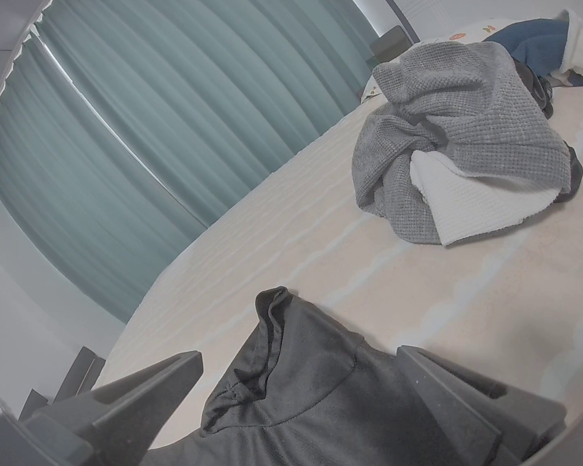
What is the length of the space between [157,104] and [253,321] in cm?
145.4

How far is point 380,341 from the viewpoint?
0.429ft

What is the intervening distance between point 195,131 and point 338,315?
1376 mm

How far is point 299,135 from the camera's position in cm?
125.1

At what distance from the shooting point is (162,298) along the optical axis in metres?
0.710

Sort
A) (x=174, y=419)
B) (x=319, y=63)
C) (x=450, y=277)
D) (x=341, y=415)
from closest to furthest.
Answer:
1. (x=341, y=415)
2. (x=450, y=277)
3. (x=174, y=419)
4. (x=319, y=63)

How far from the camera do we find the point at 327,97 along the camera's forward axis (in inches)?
46.19

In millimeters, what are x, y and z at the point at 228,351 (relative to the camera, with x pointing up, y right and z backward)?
(-145, -78, -232)

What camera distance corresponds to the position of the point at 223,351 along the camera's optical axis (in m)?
0.238

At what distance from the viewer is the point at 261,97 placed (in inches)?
44.78

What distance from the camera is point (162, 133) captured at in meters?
1.155

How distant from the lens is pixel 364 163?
9.50 inches

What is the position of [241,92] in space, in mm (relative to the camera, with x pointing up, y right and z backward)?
(829, -296, -1112)

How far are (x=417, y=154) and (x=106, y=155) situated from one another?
1.793 m

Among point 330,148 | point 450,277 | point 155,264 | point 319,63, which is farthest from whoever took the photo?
point 155,264

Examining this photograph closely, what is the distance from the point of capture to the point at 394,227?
0.190m

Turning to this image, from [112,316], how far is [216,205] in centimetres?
181.3

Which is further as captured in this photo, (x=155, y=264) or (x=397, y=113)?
(x=155, y=264)

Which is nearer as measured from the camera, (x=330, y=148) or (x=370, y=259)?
(x=370, y=259)

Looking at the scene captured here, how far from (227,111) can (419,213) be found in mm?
1312

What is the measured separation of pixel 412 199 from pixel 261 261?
0.851ft

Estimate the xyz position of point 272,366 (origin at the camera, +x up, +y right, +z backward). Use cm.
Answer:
(-11.6, -1.7, -16.5)

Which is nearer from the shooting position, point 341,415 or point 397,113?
point 341,415
